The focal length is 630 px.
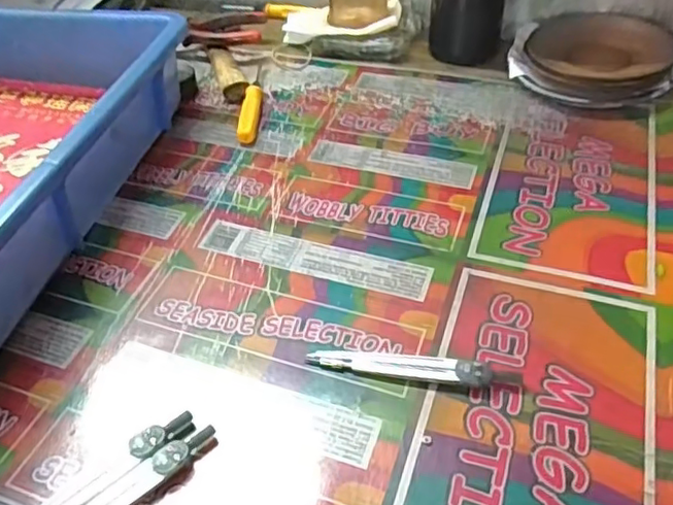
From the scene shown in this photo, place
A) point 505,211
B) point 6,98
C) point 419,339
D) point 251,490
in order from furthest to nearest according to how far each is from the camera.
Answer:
1. point 6,98
2. point 505,211
3. point 419,339
4. point 251,490

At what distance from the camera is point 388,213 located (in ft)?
1.444

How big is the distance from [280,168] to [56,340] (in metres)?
0.207

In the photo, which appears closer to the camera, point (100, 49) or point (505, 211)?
point (505, 211)

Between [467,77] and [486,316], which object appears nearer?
[486,316]

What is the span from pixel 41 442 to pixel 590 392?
28.4 centimetres

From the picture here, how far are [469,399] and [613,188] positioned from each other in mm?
214

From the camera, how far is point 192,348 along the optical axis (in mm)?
360

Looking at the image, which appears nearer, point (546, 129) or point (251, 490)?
point (251, 490)

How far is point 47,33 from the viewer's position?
528mm

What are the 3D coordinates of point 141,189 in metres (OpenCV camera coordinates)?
(-0.147, -0.048, 0.467)

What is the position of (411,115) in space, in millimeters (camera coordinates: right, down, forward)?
(63, -114, 529)

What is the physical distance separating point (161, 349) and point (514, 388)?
19.6 centimetres

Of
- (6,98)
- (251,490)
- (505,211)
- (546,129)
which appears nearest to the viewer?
(251,490)

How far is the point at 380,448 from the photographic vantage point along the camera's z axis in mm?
311

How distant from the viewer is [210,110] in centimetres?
54.5

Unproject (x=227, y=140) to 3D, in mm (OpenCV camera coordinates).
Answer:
(-90, -92, 510)

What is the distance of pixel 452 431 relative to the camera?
31.8 centimetres

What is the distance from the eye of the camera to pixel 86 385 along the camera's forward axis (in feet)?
1.115

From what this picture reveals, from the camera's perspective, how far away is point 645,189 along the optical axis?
0.452 m

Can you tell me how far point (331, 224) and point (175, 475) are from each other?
0.650 feet

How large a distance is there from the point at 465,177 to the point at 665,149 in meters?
0.154

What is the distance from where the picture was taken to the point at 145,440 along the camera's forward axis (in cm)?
30.5
